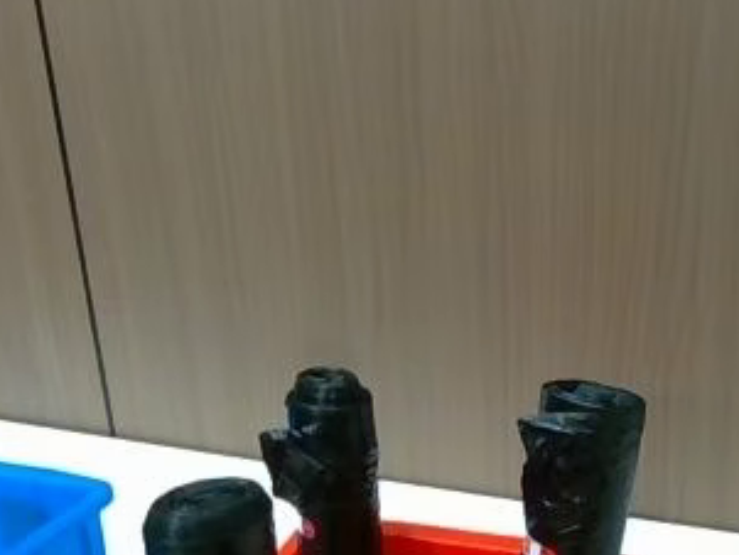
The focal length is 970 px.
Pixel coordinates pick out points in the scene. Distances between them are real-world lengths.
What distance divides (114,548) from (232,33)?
13.23 inches

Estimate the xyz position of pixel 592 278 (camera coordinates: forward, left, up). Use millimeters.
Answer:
(583, -137, -1)

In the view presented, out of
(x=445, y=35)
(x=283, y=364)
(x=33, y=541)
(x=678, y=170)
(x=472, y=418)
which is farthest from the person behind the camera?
(x=283, y=364)

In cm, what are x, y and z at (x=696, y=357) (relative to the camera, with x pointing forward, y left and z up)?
(56.9, -19.9, -4.8)

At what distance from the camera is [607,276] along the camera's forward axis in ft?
1.900

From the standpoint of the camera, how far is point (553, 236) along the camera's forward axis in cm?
58.7

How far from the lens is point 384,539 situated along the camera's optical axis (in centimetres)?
48.5

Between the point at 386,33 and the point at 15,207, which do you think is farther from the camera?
the point at 15,207

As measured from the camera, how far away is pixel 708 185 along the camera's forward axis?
538 mm

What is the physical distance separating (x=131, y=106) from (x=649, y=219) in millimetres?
357

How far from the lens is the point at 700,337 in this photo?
1.851 ft

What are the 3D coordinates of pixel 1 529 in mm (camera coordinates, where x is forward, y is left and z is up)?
(591, 216, -150)

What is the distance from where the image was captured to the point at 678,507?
60.0 centimetres

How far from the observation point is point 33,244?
2.496 feet

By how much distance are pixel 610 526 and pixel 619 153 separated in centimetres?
24.0

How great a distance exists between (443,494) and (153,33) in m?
0.362

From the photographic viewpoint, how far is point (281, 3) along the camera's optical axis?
0.622m

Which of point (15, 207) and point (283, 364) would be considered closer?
point (283, 364)

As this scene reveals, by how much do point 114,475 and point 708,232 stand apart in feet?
1.496

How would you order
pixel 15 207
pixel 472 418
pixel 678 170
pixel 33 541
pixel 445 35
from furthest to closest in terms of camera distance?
pixel 15 207 → pixel 472 418 → pixel 445 35 → pixel 678 170 → pixel 33 541

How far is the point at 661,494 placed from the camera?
603mm

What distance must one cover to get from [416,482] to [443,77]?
0.919 ft

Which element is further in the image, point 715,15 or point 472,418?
point 472,418
